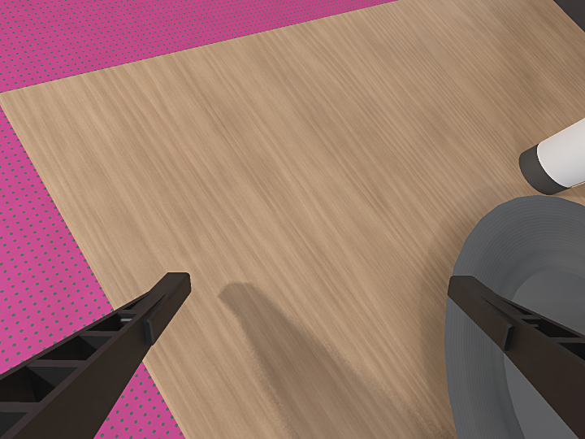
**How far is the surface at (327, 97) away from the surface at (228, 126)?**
8.0 cm

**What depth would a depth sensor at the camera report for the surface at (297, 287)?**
14.9 cm

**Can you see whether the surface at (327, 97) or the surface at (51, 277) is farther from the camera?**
the surface at (51, 277)

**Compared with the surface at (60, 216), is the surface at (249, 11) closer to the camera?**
no

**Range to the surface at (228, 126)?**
17.2 cm

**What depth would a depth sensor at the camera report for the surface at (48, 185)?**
13.4 cm

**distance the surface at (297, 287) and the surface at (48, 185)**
13.2 cm

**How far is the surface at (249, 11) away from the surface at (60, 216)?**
131.0 cm

